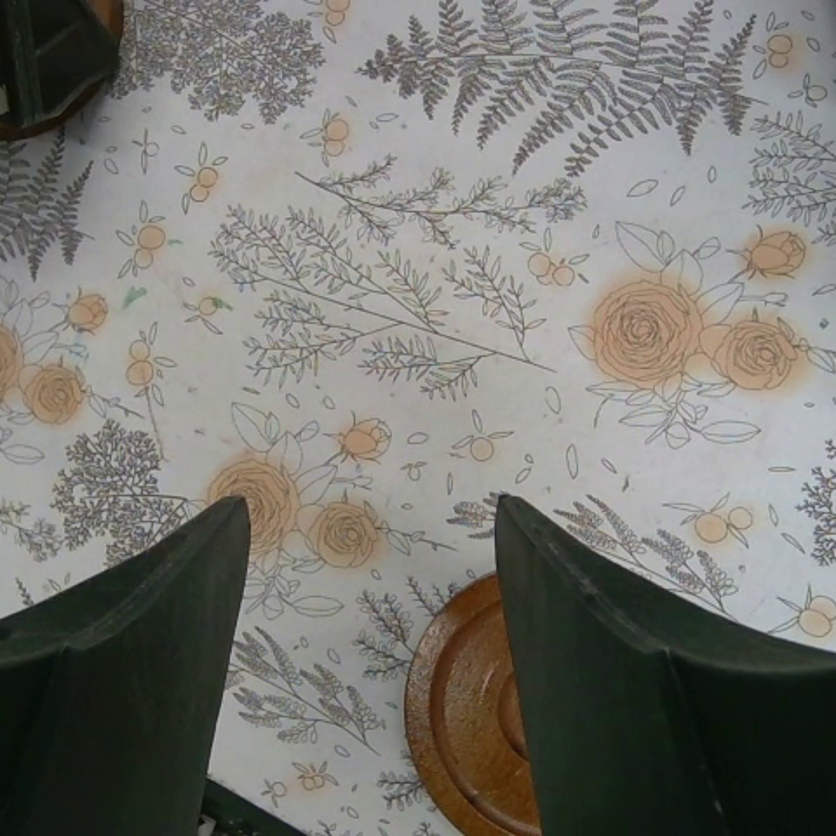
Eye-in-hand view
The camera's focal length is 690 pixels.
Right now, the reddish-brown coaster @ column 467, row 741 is 15 centimetres from the gripper tips.
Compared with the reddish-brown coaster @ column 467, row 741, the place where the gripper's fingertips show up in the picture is higher.
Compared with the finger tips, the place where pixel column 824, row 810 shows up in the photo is lower.
